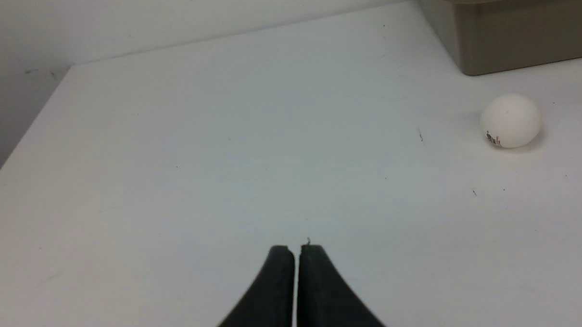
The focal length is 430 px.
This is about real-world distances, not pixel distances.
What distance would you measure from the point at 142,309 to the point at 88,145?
8.15 inches

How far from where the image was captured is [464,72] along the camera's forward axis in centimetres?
39.7

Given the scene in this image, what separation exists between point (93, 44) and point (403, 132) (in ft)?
1.34

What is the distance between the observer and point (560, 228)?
0.27 m

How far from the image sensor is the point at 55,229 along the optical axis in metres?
0.34

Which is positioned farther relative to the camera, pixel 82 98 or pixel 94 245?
pixel 82 98

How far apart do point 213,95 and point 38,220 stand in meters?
0.20

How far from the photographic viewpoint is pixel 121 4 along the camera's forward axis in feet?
1.70

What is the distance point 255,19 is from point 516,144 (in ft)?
1.15

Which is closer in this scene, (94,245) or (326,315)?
(326,315)

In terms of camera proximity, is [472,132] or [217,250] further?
[472,132]

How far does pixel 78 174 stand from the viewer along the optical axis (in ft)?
1.26

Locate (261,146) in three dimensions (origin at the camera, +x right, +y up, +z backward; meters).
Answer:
(-0.025, 0.014, -0.374)

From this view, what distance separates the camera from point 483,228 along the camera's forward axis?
27.9 cm

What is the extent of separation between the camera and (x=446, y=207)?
295mm

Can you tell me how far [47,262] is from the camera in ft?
1.03

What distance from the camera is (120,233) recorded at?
324 millimetres

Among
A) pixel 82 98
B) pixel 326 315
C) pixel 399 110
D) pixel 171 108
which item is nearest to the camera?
pixel 326 315

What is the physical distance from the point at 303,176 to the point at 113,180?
0.542 feet

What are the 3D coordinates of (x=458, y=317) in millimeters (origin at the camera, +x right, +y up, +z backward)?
(92, -84, -239)

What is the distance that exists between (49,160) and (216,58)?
21.0 centimetres

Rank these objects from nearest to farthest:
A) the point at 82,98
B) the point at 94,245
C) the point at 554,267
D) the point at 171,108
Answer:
1. the point at 554,267
2. the point at 94,245
3. the point at 171,108
4. the point at 82,98

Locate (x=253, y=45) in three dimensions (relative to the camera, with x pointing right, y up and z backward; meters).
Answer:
(-0.045, 0.139, -0.516)
